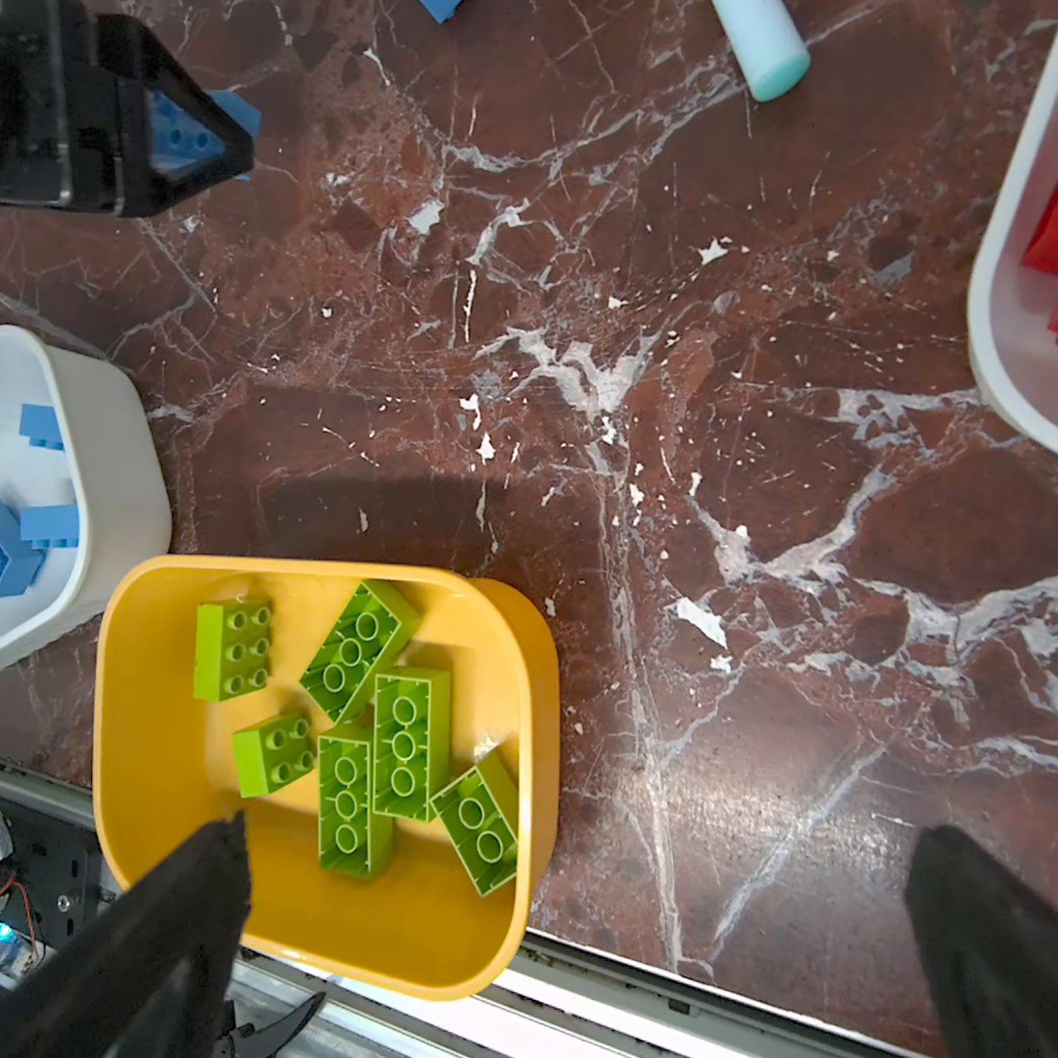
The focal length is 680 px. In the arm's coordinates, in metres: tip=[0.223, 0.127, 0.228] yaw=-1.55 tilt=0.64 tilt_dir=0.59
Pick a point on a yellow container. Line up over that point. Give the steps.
Yellow container: at (410, 932)
Spot straight below the gripper: (747, 619)
Gap right in the picture ≈ -0.146 m
Gap up in the picture ≈ -0.131 m
Picture right, in the arm's axes = (cos(yaw), sin(yaw)) = (cos(-1.55), sin(-1.55)) = (0.021, -1.000)
Picture up, in the arm's axes = (-sin(yaw), cos(yaw)) = (1.000, 0.021)
Move = gap right · picture right + gap up · picture up = -0.146 · (0.021, -1.000) + (-0.131) · (1.000, 0.021) = (-0.134, 0.143) m
New position = tip + move = (0.223, 0.127) + (-0.134, 0.143) = (0.089, 0.270) m
Length of the move = √((-0.134)² + 0.143²) = 0.196 m
Lined up already (within 0.02 m)? 0.196 ≥ 0.02, so no
